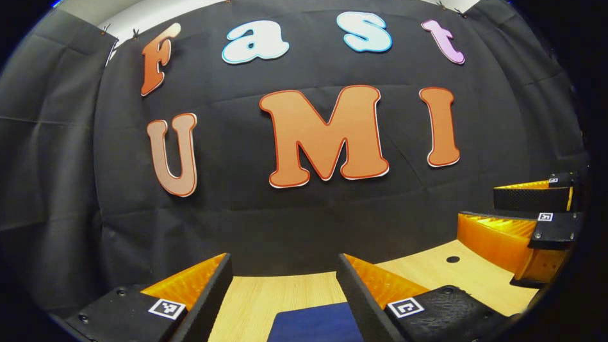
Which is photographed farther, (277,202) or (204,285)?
(277,202)

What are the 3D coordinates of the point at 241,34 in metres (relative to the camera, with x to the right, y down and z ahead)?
(-0.189, -0.510, 0.507)

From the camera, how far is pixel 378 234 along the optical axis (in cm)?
62.3

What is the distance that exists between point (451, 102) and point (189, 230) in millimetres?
1067

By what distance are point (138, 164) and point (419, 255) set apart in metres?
1.153

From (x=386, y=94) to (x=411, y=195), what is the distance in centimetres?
36.5

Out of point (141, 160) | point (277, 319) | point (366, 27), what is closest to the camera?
point (277, 319)

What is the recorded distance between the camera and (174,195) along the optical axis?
1.994ft

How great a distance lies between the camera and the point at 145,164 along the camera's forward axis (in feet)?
1.954

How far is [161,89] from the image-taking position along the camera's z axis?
1.782ft

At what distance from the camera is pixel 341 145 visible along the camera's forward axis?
21.83 inches

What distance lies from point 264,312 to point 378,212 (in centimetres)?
48.2

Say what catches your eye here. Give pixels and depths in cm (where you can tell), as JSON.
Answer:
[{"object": "jeans", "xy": [315, 339]}, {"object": "counter", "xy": [251, 312], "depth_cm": 43.5}]

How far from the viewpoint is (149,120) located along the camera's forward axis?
564mm

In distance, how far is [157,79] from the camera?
0.536 m

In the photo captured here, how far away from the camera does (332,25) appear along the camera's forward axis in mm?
492

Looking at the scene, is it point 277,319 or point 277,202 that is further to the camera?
point 277,202

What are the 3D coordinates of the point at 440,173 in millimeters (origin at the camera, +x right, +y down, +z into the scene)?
(473, 10, 595)
